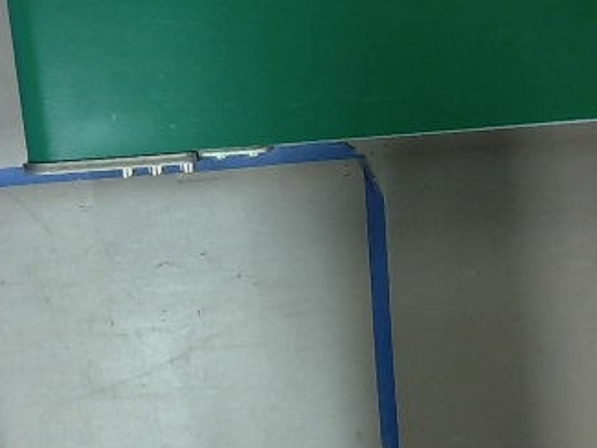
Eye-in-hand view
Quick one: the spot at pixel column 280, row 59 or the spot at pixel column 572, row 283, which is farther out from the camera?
The spot at pixel column 572, row 283, it's more distant.
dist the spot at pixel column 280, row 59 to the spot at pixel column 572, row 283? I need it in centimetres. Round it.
Somewhere around 21cm.
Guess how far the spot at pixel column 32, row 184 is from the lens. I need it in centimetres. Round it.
That's 47cm.
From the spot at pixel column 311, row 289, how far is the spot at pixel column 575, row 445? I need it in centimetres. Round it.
Approximately 18cm.
